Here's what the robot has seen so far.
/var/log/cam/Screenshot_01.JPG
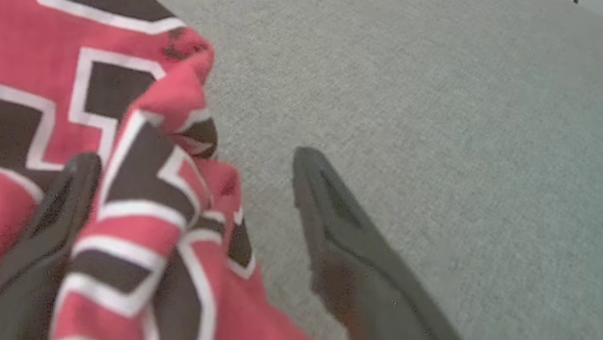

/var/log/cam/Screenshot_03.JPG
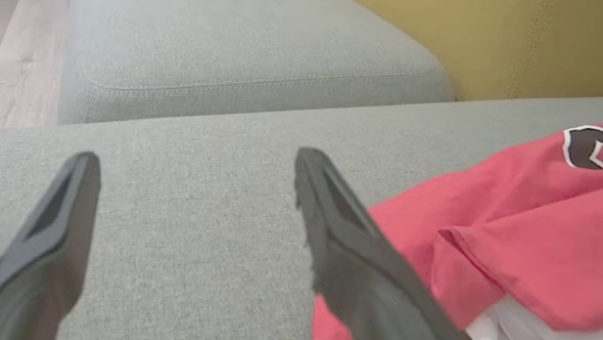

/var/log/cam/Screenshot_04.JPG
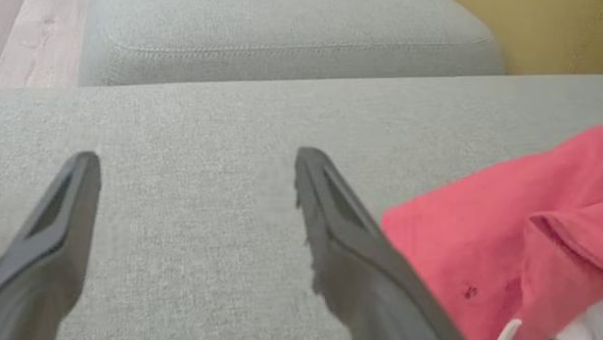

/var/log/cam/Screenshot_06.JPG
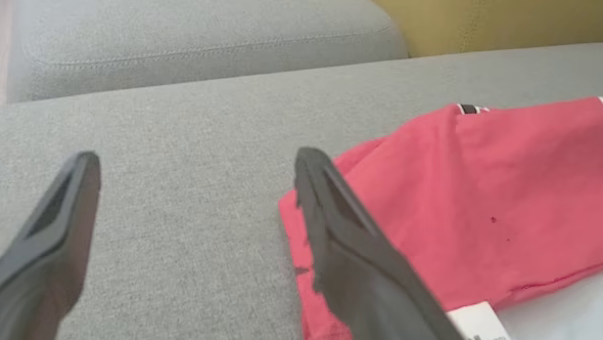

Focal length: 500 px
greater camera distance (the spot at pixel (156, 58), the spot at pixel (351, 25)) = spot at pixel (351, 25)
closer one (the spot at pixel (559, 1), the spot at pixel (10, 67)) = spot at pixel (10, 67)
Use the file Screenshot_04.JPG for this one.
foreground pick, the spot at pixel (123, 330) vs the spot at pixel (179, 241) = spot at pixel (123, 330)
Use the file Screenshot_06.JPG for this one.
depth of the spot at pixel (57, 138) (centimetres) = 36.1
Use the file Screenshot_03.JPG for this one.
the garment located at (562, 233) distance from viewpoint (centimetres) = 28.0
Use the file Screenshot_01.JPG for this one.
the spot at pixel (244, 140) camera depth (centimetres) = 20.5
